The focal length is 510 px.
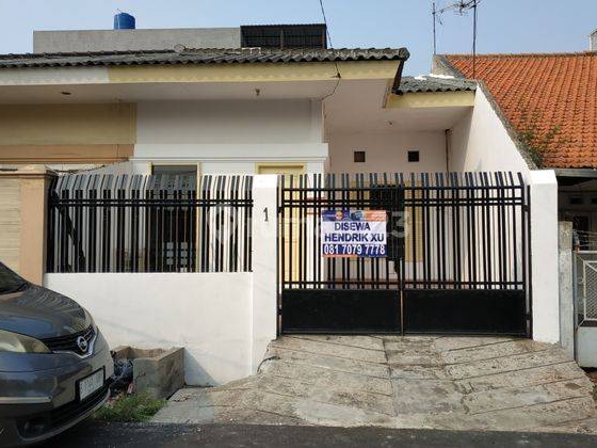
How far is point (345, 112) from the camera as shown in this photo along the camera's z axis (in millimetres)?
10343

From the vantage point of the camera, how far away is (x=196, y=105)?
9499mm

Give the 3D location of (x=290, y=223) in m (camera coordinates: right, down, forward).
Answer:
(-0.10, -0.01, 6.61)

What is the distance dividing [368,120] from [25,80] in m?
6.46

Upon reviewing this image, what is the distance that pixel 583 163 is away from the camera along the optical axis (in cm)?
735

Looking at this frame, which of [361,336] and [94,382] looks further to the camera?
[361,336]

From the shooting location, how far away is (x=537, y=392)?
5.10m

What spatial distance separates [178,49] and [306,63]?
13.5ft

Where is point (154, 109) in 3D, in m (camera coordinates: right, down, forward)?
(-2.69, -2.14, 9.55)

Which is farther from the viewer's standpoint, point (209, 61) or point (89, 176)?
point (209, 61)

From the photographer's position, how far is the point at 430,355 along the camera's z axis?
5894mm

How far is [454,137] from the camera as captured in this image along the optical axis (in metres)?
11.3

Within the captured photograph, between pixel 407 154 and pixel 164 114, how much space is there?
18.3ft

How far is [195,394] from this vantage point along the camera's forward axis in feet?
19.5

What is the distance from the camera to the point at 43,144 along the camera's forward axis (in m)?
9.62

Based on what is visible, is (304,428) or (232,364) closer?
(304,428)

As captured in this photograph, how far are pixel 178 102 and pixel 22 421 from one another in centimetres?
692

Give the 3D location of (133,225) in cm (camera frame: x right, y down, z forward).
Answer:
(-219, 2, 680)

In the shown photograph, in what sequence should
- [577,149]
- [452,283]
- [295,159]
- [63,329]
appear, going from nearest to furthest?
[63,329], [452,283], [577,149], [295,159]

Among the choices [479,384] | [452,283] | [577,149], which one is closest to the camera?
[479,384]

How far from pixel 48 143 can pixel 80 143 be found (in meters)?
0.61

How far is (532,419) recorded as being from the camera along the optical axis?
462 centimetres

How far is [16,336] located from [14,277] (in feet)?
4.63
